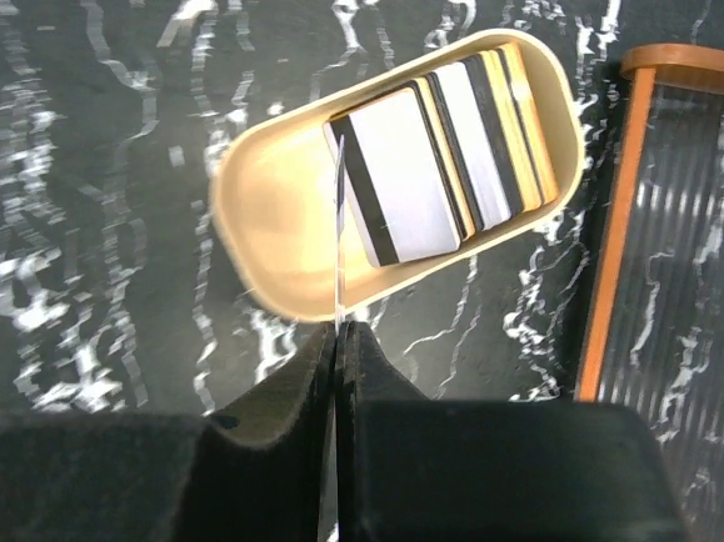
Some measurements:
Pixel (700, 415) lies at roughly 13.6 in from the camera.
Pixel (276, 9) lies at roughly 10.3 in from the camera.
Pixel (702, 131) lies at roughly 12.3 in from the camera.
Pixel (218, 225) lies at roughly 10.9 in from the camera.
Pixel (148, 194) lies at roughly 10.5 in from the camera.
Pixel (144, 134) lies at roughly 10.3 in from the camera.
